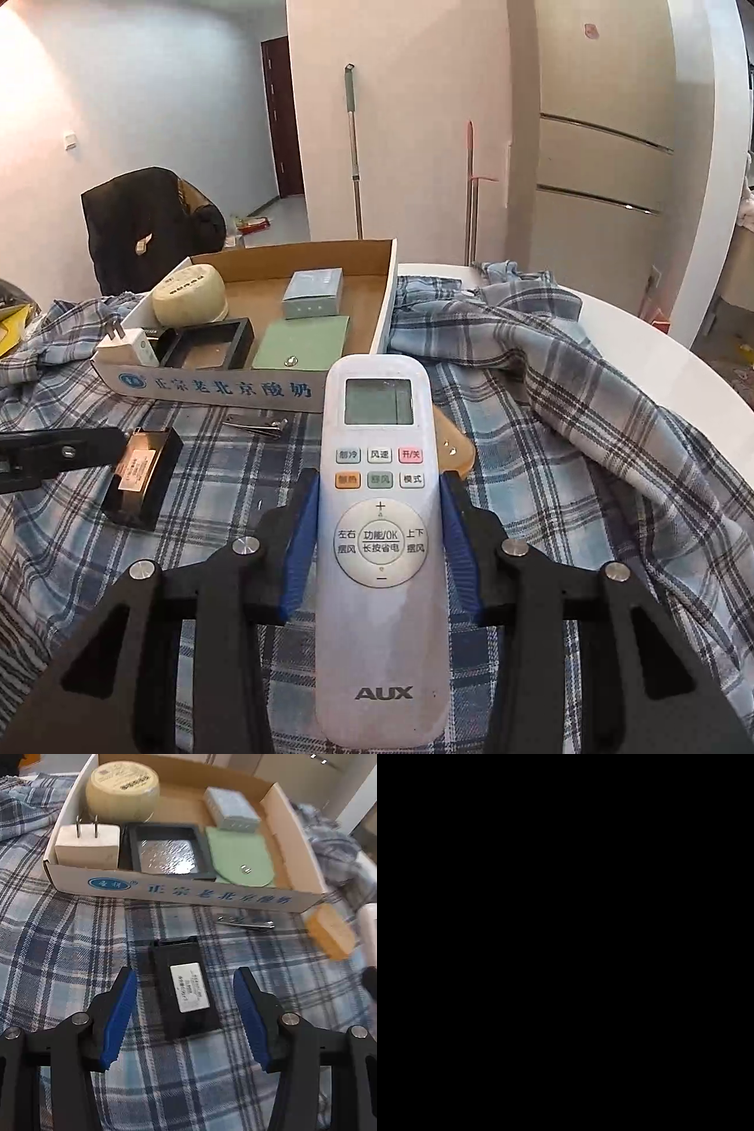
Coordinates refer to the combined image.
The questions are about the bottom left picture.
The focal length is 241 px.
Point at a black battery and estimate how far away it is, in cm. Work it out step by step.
Pixel: (183, 990)
Opposite edges: (157, 992), (208, 979)
Size in pixels = sqrt((208 - 157)^2 + (992 - 979)^2) = 53 px
Physical size: about 3.4 cm
Depth = focal length * physical size / size in pixels = 241 * 3.4 / 53 = 15.5 cm
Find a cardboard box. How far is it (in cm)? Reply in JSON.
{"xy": [185, 890], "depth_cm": 18.1}
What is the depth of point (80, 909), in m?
0.172
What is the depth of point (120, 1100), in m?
0.112
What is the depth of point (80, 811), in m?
0.210
